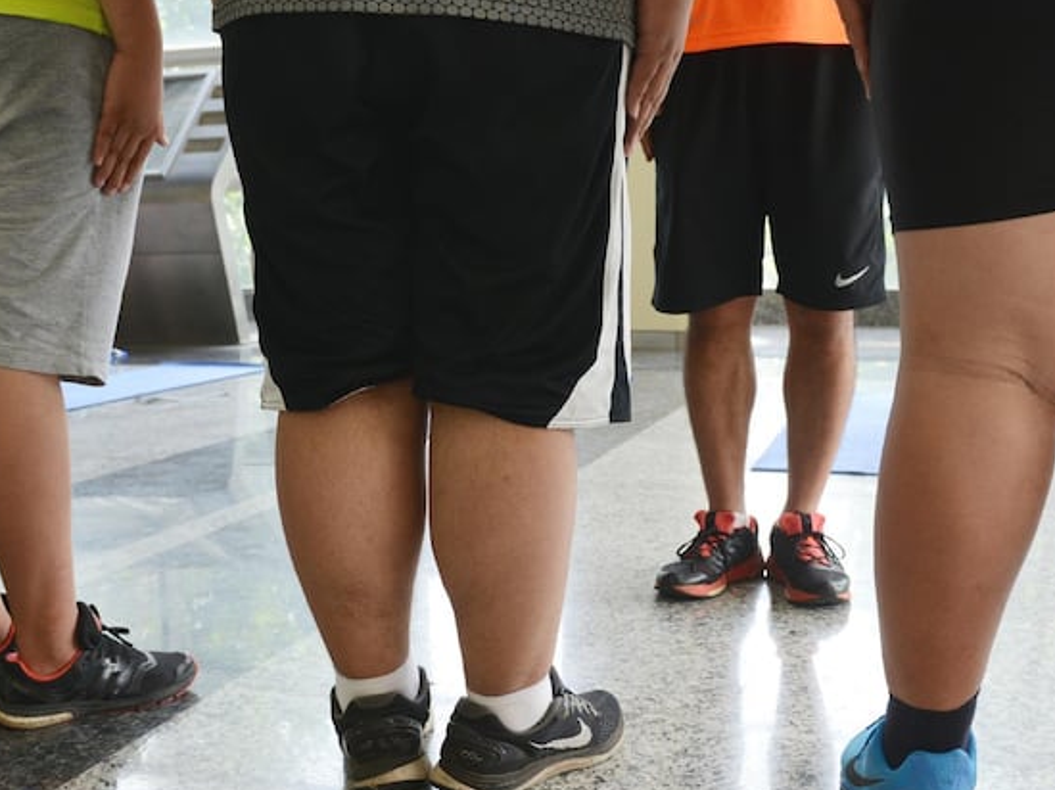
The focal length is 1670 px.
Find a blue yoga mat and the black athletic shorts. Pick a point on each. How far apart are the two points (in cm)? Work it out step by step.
Blue yoga mat: at (852, 438), depth ≈ 370.1 cm
Black athletic shorts: at (434, 209), depth ≈ 156.0 cm
Gap in the image plane ≈ 71.0 cm
Depth gap = 370.1 − 156.0 = 214.1 cm
Distance = √(gap in the image plane² + depth gap²) = √(71.0² + 214.1²) = 225.6 cm
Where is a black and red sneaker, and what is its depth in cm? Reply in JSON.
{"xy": [91, 679], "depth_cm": 189.8}
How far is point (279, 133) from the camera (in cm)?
154.2
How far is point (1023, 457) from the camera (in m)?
1.470
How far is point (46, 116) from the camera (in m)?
1.773
